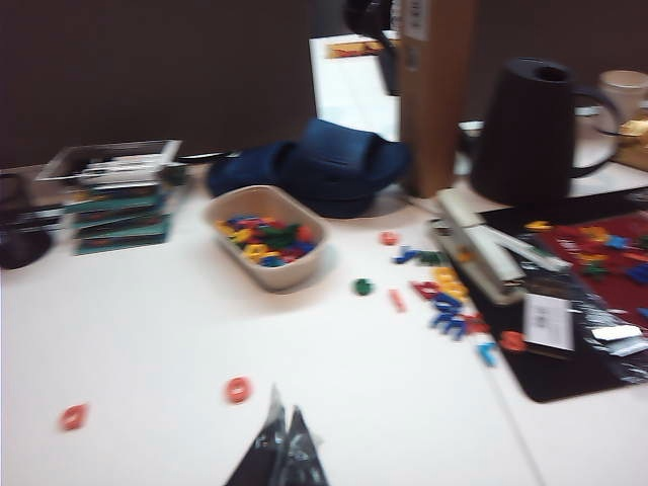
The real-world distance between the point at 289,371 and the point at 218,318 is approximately 115 mm.
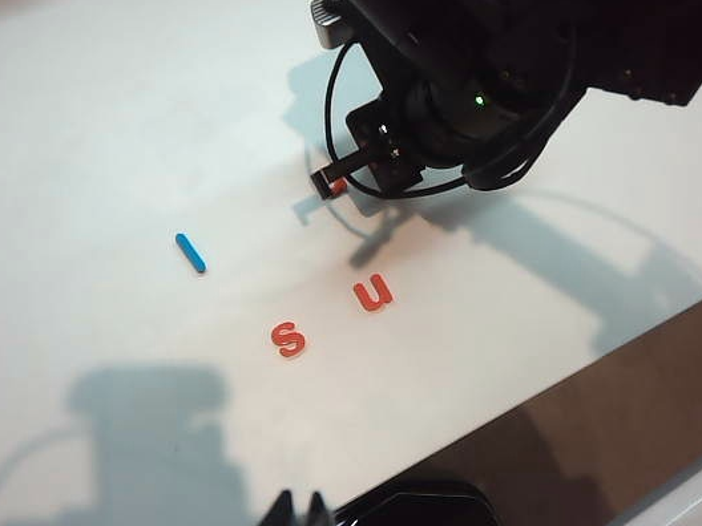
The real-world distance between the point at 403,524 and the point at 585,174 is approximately 694 mm.
